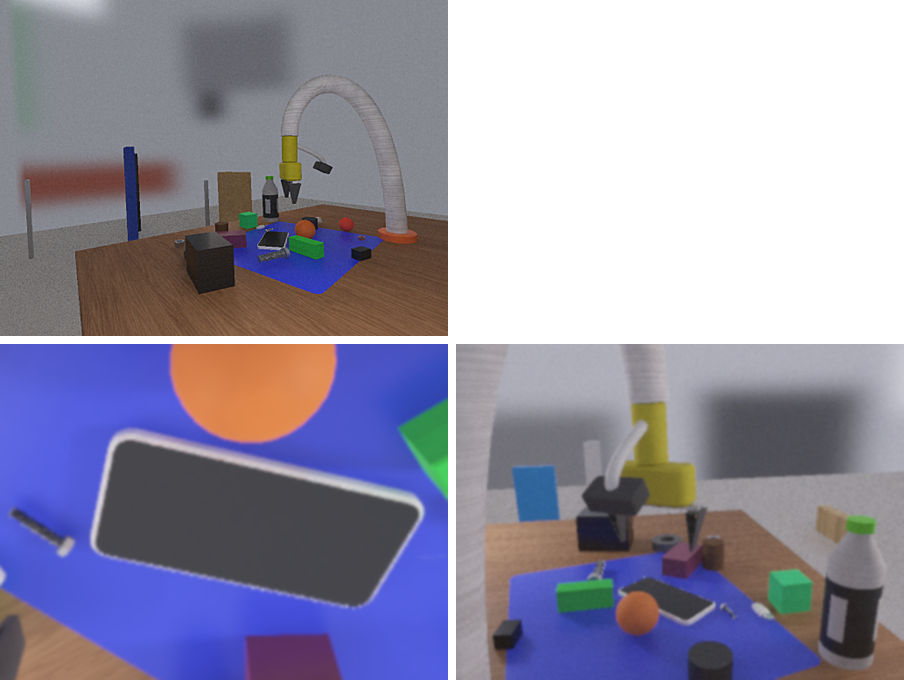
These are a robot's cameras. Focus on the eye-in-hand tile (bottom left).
So how far away from us is the phone @ (249, 520) in this picture? Answer in inches.
Answer: About 9.1 in
Does the ball @ (253, 360) appear deeper in the image than the bolt @ (43, 531)?
Answer: No
Identify whichever of pixel (228, 643) and pixel (122, 360) lies farther from the camera.
Answer: Pixel (228, 643)
